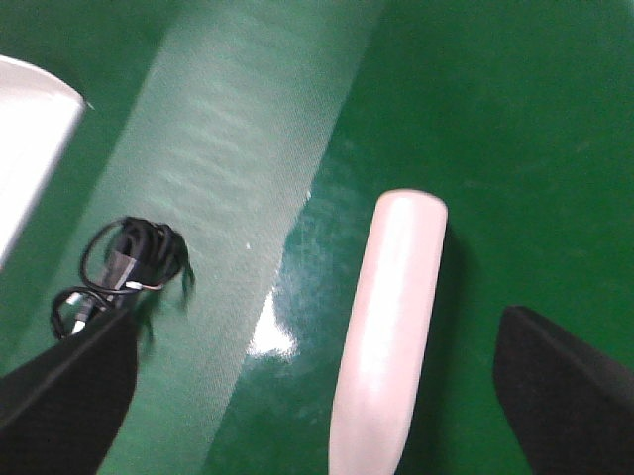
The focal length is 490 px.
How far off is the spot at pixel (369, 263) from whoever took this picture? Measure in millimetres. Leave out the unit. 258
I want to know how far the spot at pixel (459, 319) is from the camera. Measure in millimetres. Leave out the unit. 294
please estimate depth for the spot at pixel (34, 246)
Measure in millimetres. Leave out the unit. 353
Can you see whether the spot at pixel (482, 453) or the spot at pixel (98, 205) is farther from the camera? spot at pixel (98, 205)
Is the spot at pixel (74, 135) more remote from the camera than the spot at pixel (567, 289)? yes
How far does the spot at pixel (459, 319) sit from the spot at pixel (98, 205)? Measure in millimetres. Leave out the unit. 258
